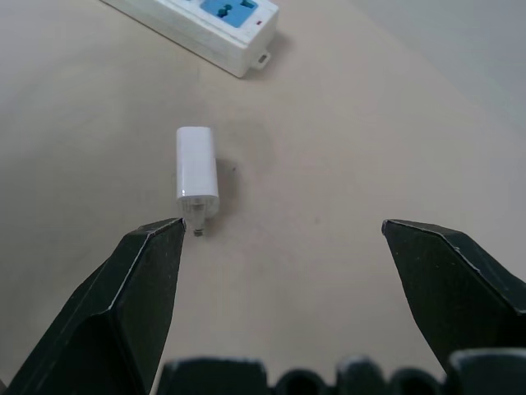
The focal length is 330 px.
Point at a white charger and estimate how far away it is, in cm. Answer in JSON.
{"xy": [198, 195], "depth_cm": 16.7}
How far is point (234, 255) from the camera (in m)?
0.195
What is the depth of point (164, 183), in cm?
20.4
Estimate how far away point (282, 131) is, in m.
0.241
